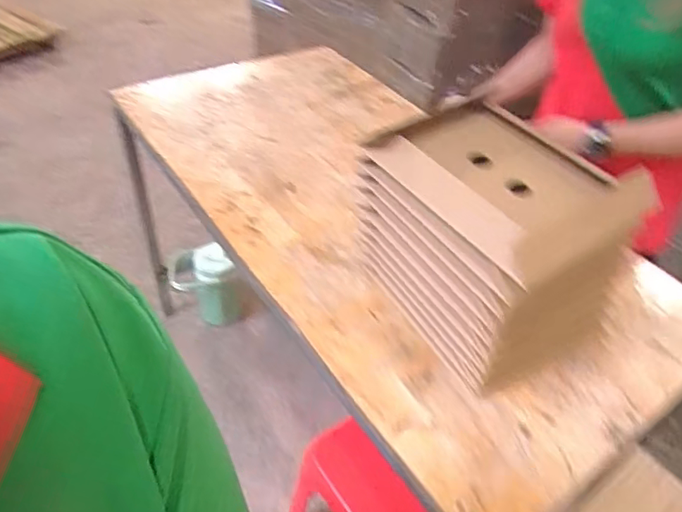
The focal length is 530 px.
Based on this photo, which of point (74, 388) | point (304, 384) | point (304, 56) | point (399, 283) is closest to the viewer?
point (74, 388)

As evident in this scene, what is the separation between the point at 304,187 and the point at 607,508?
71.7 centimetres

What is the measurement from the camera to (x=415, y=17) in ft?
6.225

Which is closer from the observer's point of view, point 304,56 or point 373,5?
point 304,56

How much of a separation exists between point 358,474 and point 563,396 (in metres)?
0.447

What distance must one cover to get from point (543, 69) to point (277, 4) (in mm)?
1670

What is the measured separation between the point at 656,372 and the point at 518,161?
36.7 cm

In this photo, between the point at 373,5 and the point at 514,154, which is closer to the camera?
the point at 514,154

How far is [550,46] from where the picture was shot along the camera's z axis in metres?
1.191

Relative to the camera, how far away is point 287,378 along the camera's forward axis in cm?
165.8

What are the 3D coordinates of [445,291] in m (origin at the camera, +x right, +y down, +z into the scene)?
(0.139, 0.047, 0.702)

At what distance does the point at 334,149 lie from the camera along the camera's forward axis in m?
1.146

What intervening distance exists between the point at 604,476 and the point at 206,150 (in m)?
0.900

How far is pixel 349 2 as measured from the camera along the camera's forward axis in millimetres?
2127

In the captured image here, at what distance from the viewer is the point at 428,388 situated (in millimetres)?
718

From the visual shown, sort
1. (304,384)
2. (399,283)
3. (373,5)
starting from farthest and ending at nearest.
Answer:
(373,5)
(304,384)
(399,283)

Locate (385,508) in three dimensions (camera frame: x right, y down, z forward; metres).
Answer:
(0.079, 0.451, 0.953)

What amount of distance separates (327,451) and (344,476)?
0.057 metres

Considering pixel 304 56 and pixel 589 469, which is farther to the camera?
pixel 304 56

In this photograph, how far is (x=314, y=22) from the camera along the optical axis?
238.2 cm

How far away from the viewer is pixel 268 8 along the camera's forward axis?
103.11 inches

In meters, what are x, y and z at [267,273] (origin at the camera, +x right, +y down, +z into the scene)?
(-0.118, 0.029, 0.859)

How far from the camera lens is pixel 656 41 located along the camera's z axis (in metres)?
0.848
